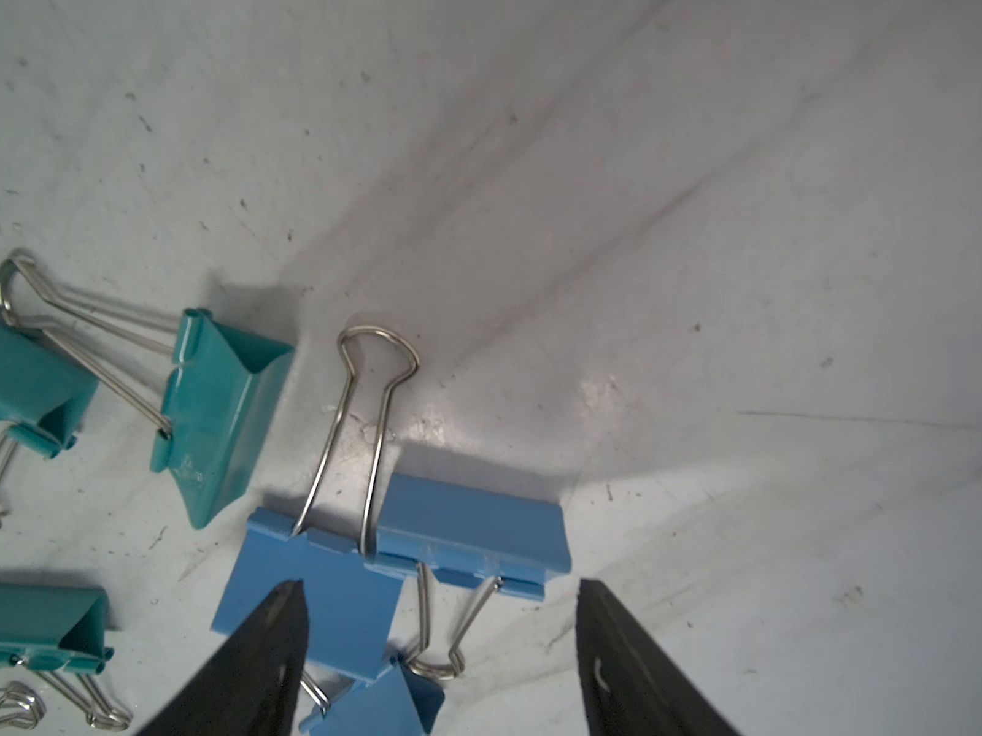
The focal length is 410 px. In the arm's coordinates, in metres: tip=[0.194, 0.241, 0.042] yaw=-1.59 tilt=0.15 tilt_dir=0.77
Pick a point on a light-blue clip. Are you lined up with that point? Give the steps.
Light-blue clip: at (472, 529)
Going straight down, the gripper lands at: (449, 559)
Gap right in the image ≈ 0.006 m
Gap up in the image ≈ 0.007 m
Image right, in the arm's axes = (cos(yaw), sin(yaw)) = (cos(-1.59), sin(-1.59)) = (-0.019, -1.000)
Image up, in the arm's axes = (-sin(yaw), cos(yaw)) = (1.000, -0.019)
Move = gap right · image right + gap up · image up = 0.006 · (-0.019, -1.000) + 0.007 · (1.000, -0.019) = (0.007, -0.006) m
New position = tip + move = (0.194, 0.241) + (0.007, -0.006) = (0.201, 0.235) m
Length of the move = √(0.007² + (-0.006)²) = 0.009 m
Lined up (within 0.02 m)? 0.009 < 0.02, so yes
